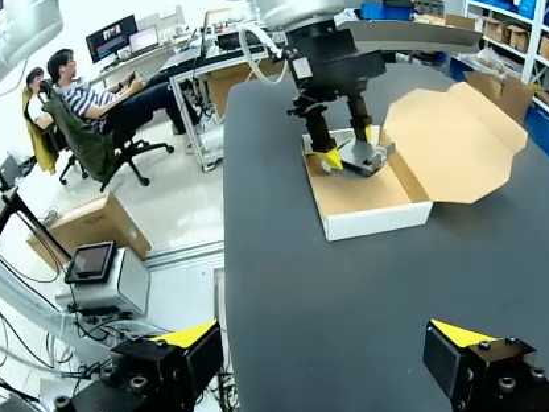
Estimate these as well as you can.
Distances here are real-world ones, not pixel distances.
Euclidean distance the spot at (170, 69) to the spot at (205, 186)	75 cm
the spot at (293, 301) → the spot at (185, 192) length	154 cm
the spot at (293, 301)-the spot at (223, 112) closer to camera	The spot at (293, 301)
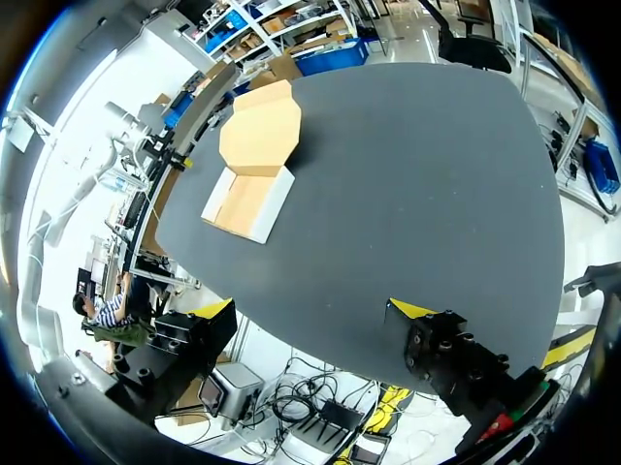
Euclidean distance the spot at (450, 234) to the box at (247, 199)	39 cm
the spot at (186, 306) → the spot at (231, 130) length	183 cm
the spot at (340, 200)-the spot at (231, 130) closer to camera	The spot at (340, 200)
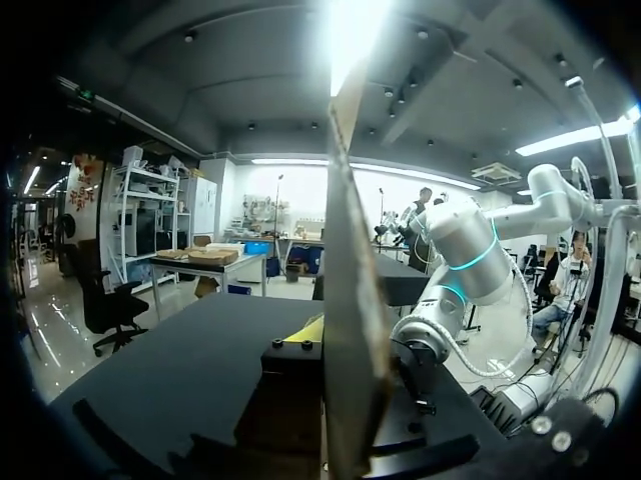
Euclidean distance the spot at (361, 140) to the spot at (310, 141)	112 cm
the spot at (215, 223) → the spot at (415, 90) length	445 cm
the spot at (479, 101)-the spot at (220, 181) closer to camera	The spot at (479, 101)
